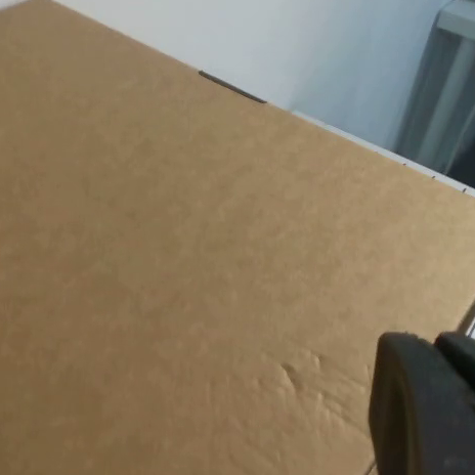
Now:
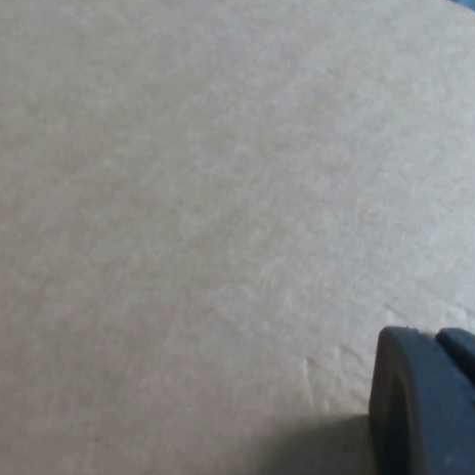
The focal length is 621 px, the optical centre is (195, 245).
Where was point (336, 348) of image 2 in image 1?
[224, 359]
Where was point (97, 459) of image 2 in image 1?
[103, 406]
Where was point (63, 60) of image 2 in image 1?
[90, 203]
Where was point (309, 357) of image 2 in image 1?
[210, 363]
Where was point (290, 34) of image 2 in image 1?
[230, 175]
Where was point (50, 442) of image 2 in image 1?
[82, 400]
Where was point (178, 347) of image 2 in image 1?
[144, 359]
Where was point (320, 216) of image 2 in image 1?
[229, 290]
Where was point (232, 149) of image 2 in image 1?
[184, 253]
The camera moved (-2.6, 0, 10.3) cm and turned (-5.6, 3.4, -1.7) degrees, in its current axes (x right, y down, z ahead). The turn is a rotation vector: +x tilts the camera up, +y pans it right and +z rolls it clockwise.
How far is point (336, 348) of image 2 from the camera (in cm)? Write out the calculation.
In image 1: (224, 359)
Lens distortion: small
Corrected for the turn = (224, 359) rotated by (5.6, -3.4, 1.7) degrees = (185, 297)
Parallax in x = 185 - 336 = -151 px
Pixels from centre = 185 - 195 = -10 px
Depth = (focal length × move right - pixels from centre × move ahead) / parallax = (621 × (-2.6) - (-10) × 10.3) / (-151) = (-1614.6 - (-103)) / (-151) = -1511.6 / (-151) = 10.0 cm
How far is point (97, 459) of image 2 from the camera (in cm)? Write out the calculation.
In image 1: (103, 406)
Lens distortion: small
Corrected for the turn = (103, 406) rotated by (5.6, -3.4, 1.7) degrees = (63, 341)
Parallax in y = 341 - 459 = -118 px
Pixels from centre = 341 - 245 = 96 px
Depth = (focal length × move down - pixels from centre × move ahead) / parallax = (621 × 0 - 96 × 10.3) / (-118) = (0 - 988.8) / (-118) = -988.8 / (-118) = 8.4 cm
